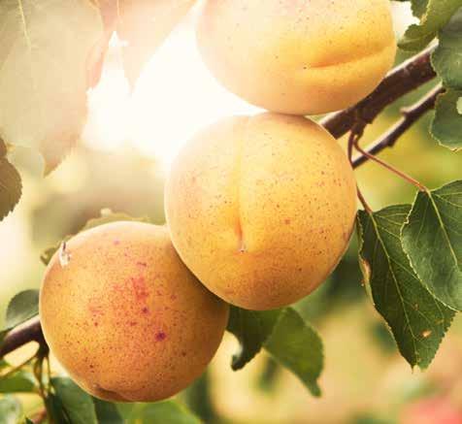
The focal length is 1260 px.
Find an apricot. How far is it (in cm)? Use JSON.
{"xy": [262, 209], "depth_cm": 30.6}
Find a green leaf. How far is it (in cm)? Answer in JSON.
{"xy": [401, 286], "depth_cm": 33.3}
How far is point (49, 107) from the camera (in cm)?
29.4
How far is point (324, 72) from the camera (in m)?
0.31
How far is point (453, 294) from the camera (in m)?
0.31
